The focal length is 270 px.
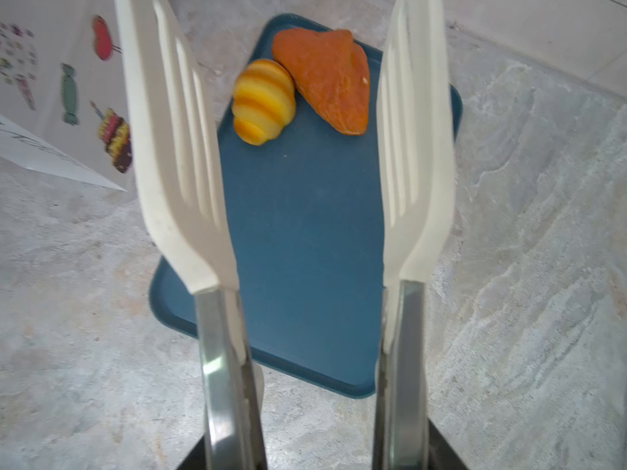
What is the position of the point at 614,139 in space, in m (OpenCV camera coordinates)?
(0.423, -0.125, 0.384)

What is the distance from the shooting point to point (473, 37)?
1.313 ft

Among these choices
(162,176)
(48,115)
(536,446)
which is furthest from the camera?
(536,446)

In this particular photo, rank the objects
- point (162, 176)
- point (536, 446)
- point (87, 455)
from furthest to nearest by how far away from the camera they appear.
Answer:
point (536, 446) → point (87, 455) → point (162, 176)

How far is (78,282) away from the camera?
28.8cm

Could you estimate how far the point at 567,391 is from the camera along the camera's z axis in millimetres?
311

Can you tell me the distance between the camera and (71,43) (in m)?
0.218

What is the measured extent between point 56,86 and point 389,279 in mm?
280

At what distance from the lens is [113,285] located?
0.291m

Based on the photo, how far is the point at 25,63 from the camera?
188 millimetres

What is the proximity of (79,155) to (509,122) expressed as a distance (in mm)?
493

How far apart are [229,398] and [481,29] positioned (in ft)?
1.754

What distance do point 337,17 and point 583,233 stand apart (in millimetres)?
424

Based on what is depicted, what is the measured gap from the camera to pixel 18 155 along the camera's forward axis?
252mm

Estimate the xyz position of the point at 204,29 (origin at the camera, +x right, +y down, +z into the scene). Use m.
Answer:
(-0.138, -0.242, 0.358)

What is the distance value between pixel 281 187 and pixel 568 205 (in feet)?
1.245

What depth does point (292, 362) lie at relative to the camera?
28.8 cm

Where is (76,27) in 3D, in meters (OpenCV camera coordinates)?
(-0.184, -0.151, 0.222)

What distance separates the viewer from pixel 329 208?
0.321 metres

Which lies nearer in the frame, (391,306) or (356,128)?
(391,306)

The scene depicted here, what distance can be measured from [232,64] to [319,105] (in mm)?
129

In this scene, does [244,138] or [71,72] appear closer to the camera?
[71,72]

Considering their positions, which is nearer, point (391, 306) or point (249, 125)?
point (391, 306)
